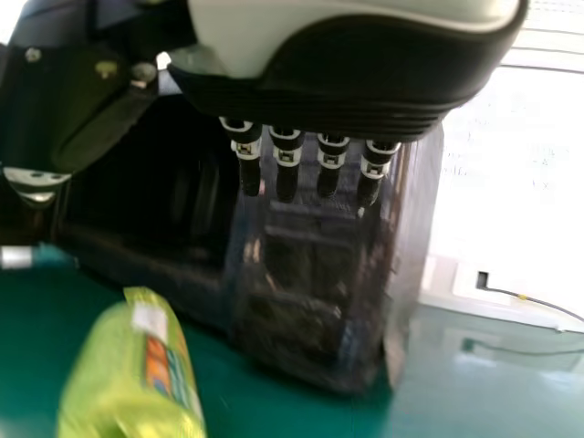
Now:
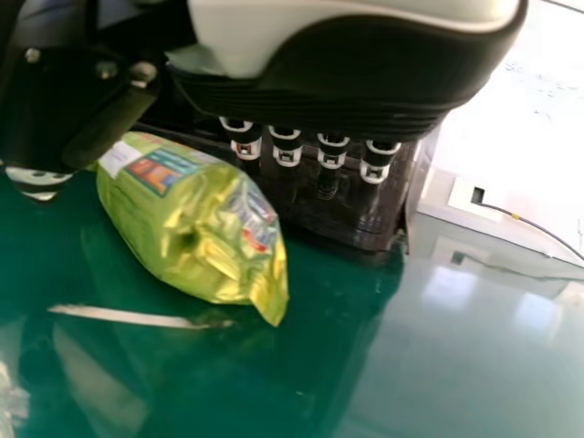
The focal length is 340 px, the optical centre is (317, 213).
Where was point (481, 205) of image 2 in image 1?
[486, 290]
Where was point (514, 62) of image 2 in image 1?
[503, 139]
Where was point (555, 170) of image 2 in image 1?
[558, 241]
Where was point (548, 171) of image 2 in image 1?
[551, 243]
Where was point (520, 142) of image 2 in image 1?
[519, 219]
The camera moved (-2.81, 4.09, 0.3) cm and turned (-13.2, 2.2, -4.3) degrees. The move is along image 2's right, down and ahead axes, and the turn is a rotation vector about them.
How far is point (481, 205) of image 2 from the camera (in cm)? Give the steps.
Same point in image 1: (486, 290)
Lens distortion: too large to triangulate
Depth ≈ 59.3 cm
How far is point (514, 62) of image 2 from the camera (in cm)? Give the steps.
Same point in image 1: (503, 139)
Lens distortion: too large to triangulate
Depth ≈ 55.1 cm
